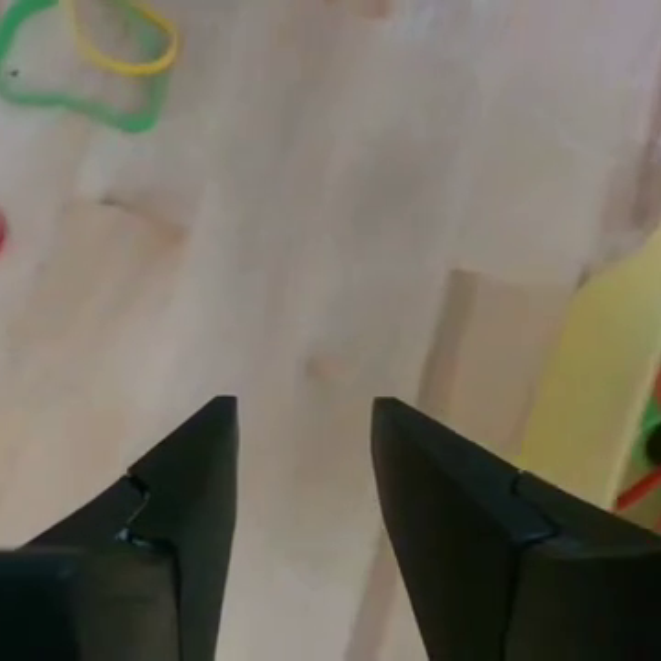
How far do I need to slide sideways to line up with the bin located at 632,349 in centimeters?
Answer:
7.9 cm to the right
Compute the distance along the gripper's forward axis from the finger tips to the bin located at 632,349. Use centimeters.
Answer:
Roughly 3.7 cm
